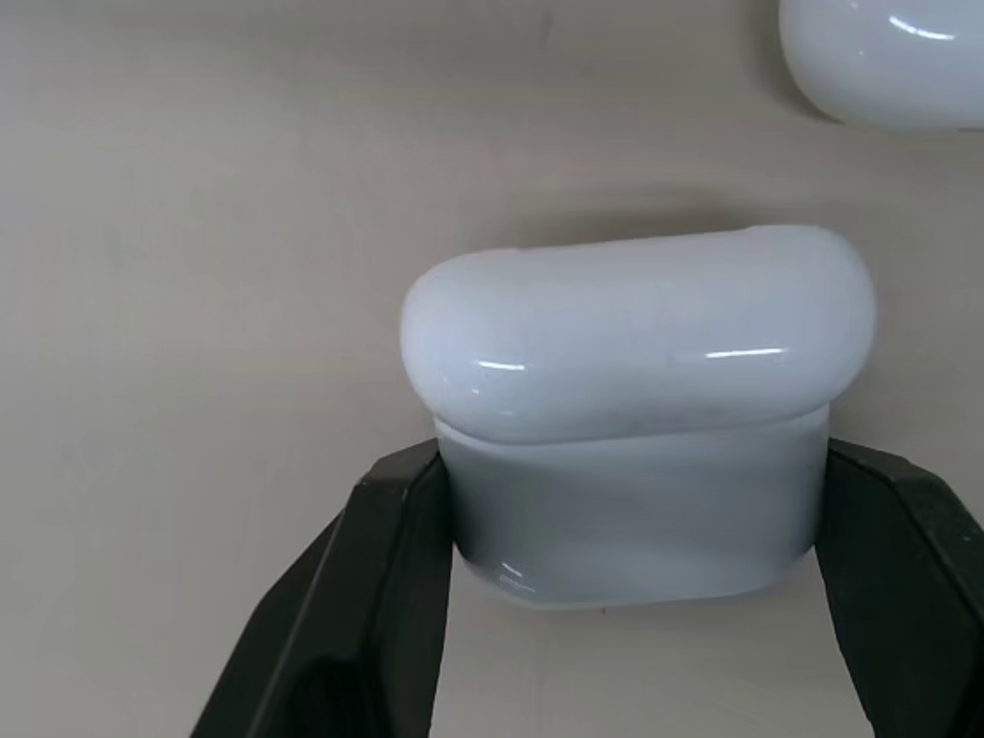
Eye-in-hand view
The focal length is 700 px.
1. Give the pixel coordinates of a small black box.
There isn't a small black box in this view.
